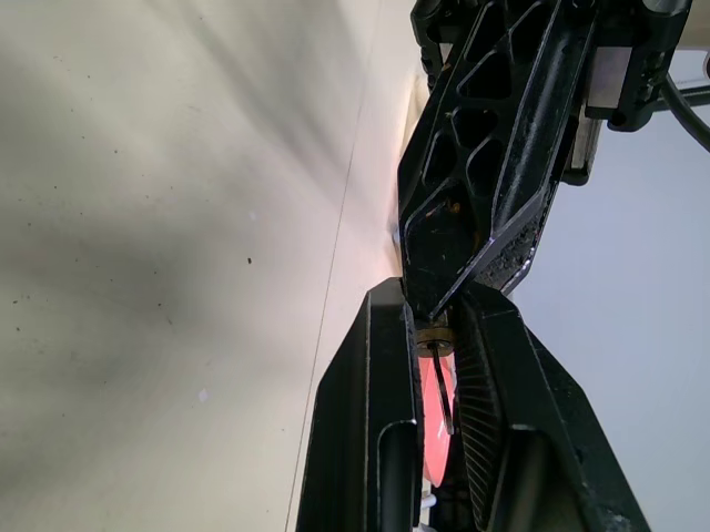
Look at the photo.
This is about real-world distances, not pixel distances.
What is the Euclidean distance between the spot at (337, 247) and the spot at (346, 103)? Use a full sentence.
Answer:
Measured in 3D, the distance from the spot at (337, 247) to the spot at (346, 103) is 10.1 centimeters.
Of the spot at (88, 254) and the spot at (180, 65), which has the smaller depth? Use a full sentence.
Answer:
Between the spot at (88, 254) and the spot at (180, 65), the one that comes first in depth is the spot at (88, 254).
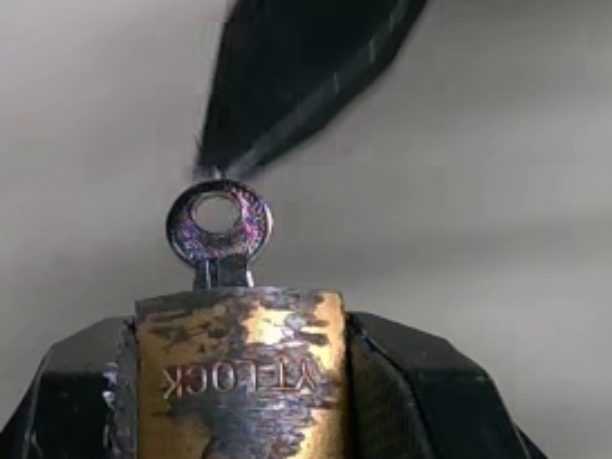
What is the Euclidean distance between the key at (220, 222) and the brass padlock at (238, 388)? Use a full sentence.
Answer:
Measured in 3D, the distance from the key at (220, 222) to the brass padlock at (238, 388) is 2.5 centimeters.
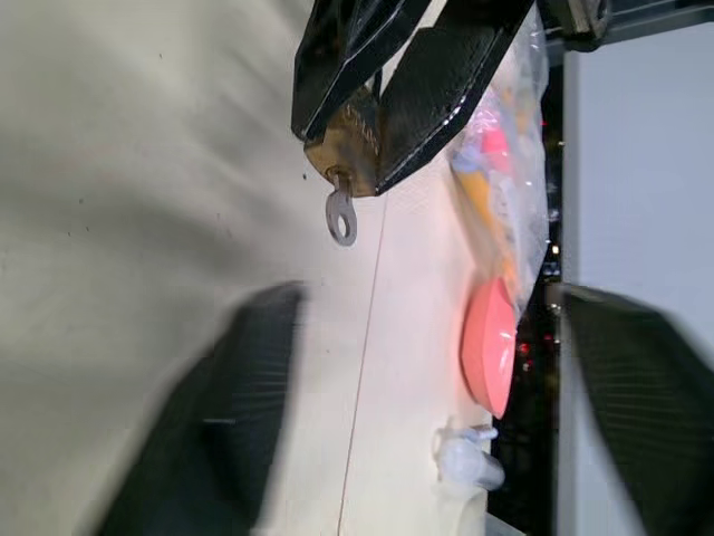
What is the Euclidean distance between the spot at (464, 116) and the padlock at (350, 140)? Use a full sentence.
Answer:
Measured in 3D, the distance from the spot at (464, 116) to the padlock at (350, 140) is 3.0 centimeters.
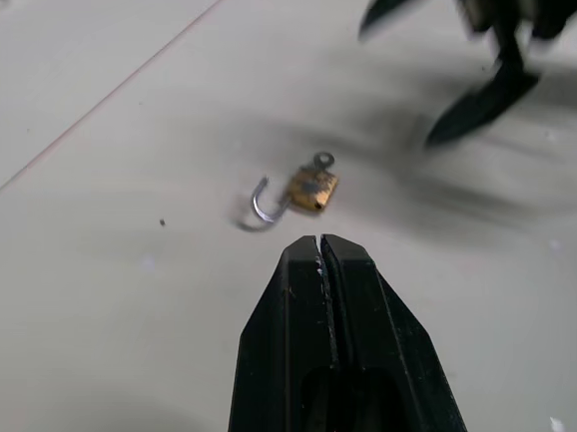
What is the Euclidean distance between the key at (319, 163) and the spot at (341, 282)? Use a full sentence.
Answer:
Measured in 3D, the distance from the key at (319, 163) to the spot at (341, 282) is 16.4 centimeters.
